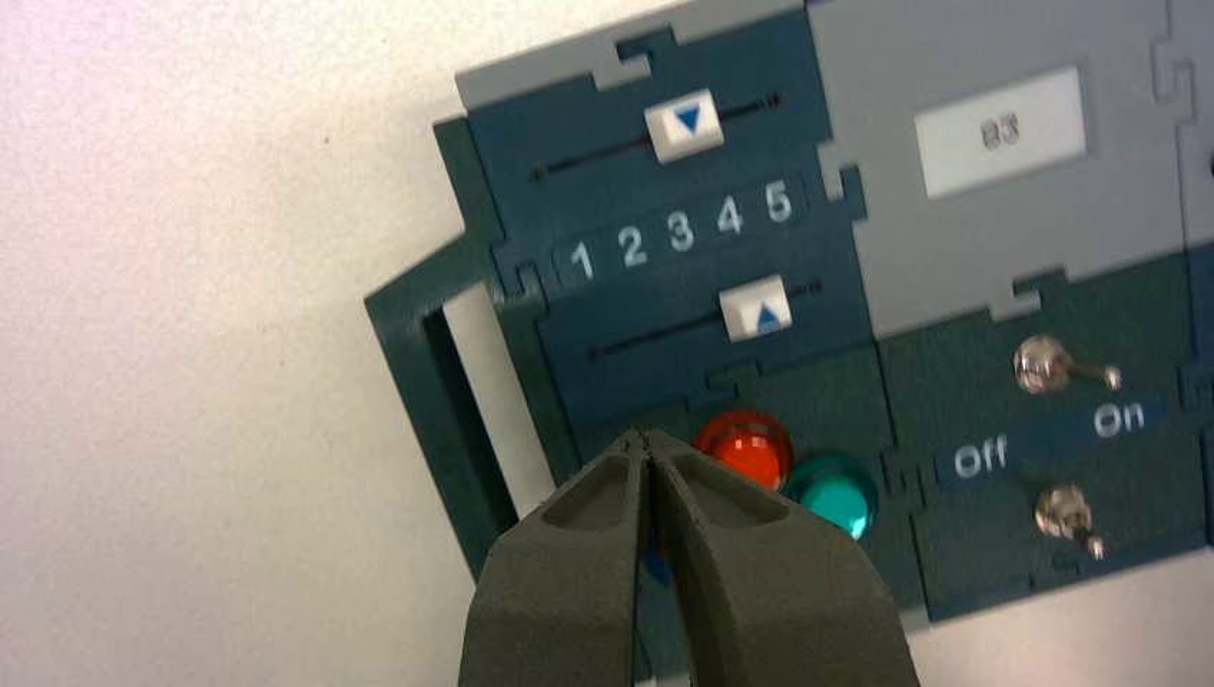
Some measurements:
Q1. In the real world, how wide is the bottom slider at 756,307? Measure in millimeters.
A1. That'd be about 19 millimeters.

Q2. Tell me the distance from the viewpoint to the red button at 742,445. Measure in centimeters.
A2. Approximately 19.2 centimeters.

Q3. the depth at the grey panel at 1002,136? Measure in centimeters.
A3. 18.2 centimeters from the camera.

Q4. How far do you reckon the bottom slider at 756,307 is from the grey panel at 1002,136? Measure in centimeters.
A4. I get 8.9 centimeters.

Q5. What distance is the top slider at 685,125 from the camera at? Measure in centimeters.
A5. About 16.3 centimeters from the camera.

